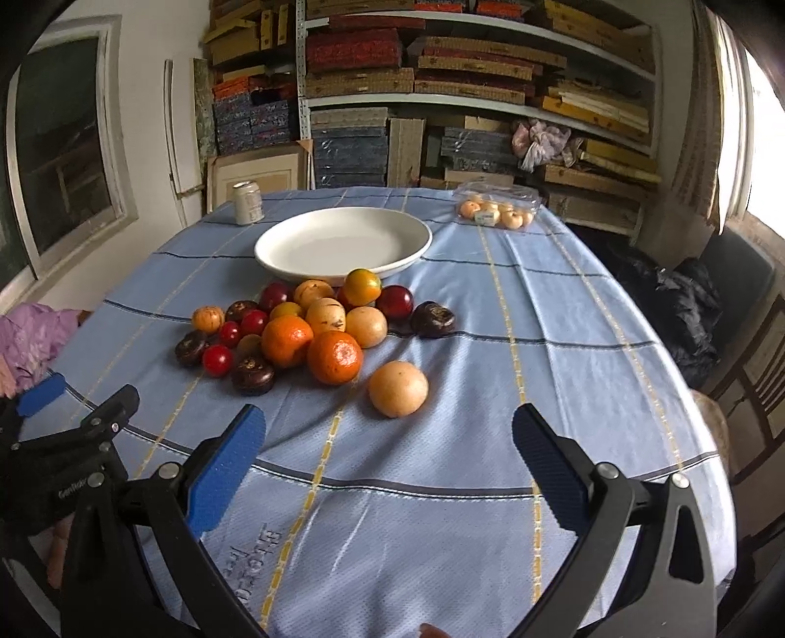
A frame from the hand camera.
Give me the range from the camera to the can. [centimetres] Round it. Digits only.
54
the pale orange fruit, width
[centimetres] Round it. Digits only.
5
What's the camera's distance to the white plate (centimetres)? Round it. Digits only.
46
At what distance from the camera does the pale orange fruit appear (centimetres)? Round it. Digits only.
22
